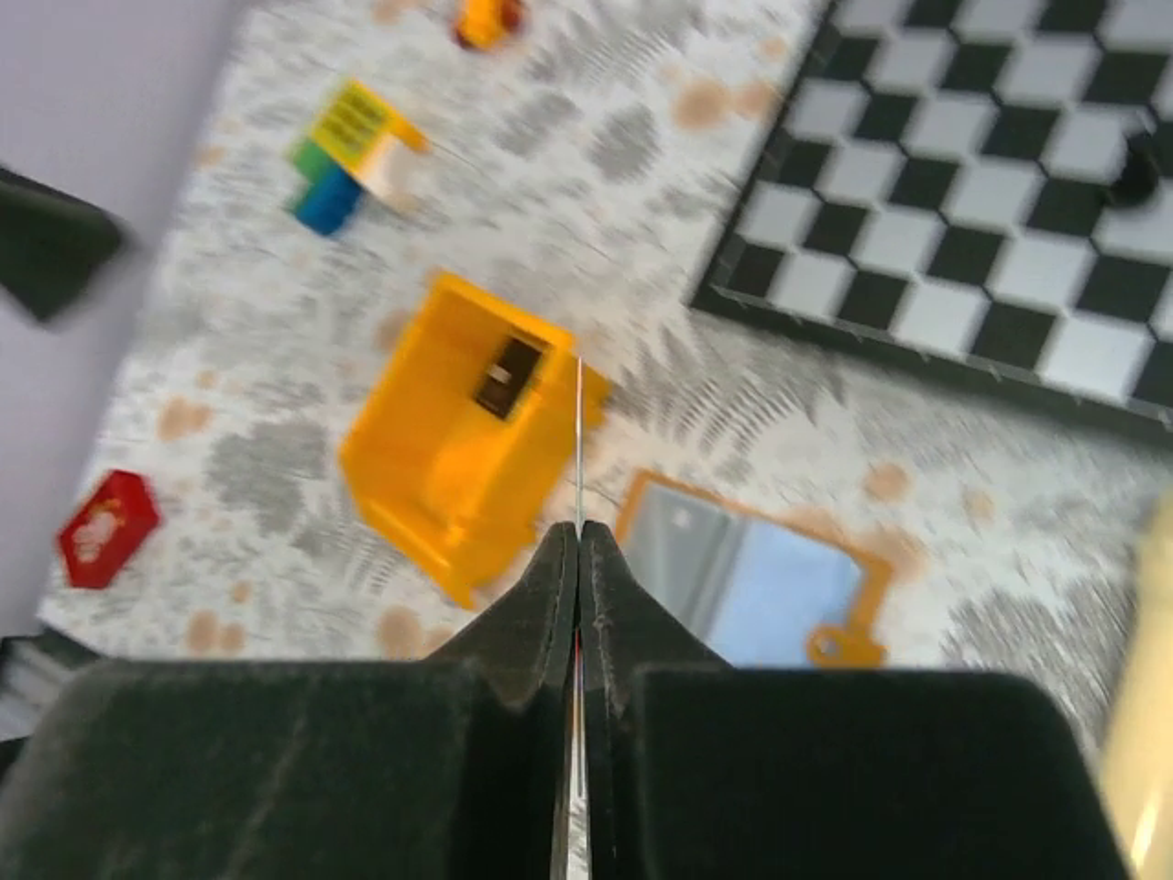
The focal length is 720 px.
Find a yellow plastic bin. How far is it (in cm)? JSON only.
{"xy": [459, 448], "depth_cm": 52.1}
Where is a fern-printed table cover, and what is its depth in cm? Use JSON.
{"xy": [576, 187], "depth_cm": 53.2}
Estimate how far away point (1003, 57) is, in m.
0.388
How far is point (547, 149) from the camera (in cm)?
55.5
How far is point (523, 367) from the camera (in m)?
0.505
